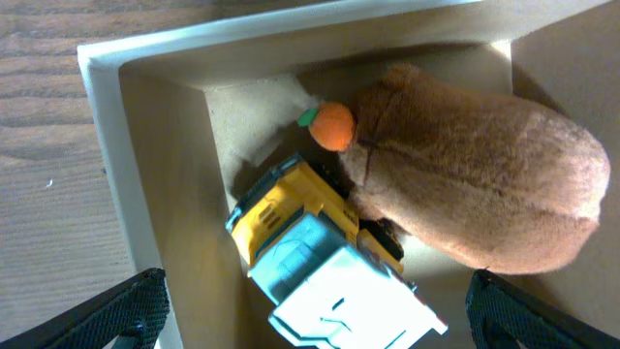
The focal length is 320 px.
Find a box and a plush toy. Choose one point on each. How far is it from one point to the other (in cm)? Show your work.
Box: pixel (209, 127), depth ≈ 18.0 cm
Plush toy: pixel (472, 166), depth ≈ 10.9 cm
Difference across the image ≈ 11.7 cm
Depth difference = 18.0 - 10.9 = 7.1 cm
Total distance = √(difference across the image² + depth difference²) = √(11.7² + 7.1²) = 13.7 cm
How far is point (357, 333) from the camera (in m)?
0.126
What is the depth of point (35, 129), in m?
0.182
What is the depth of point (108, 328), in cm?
7.2
